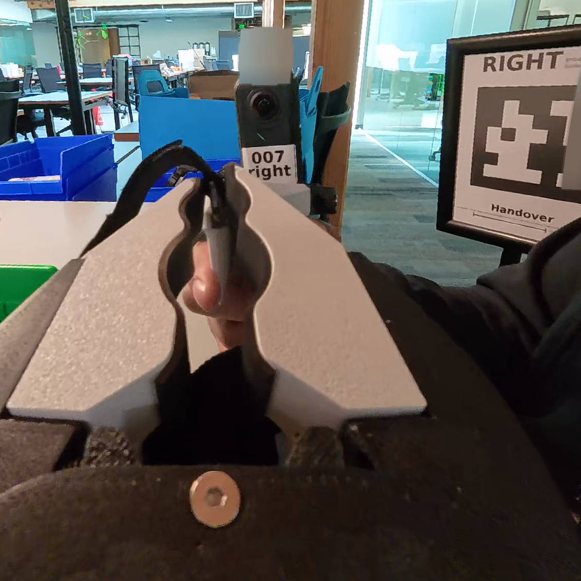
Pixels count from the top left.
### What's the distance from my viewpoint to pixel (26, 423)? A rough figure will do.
0.06 m

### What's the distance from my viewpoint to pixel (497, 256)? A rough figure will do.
2.65 m

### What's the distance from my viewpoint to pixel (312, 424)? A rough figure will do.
0.07 m

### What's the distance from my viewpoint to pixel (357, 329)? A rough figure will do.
0.08 m

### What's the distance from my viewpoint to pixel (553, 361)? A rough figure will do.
0.34 m

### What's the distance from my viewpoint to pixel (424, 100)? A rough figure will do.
4.37 m

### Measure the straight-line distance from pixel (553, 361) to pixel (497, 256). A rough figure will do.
2.52 m

